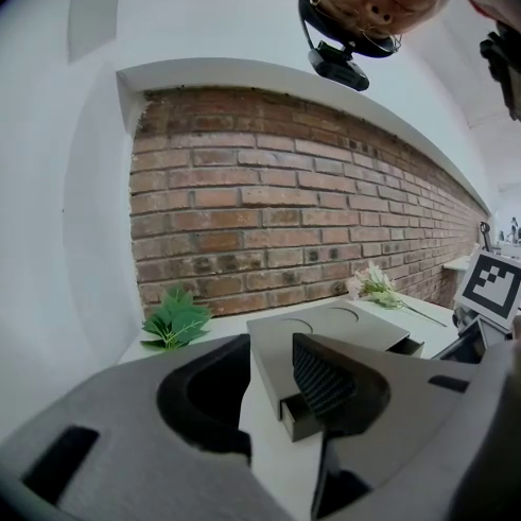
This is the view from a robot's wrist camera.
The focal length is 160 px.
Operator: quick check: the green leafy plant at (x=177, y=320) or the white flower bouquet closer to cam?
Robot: The green leafy plant.
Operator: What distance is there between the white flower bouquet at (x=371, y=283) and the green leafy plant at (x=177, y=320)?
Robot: 511 mm.
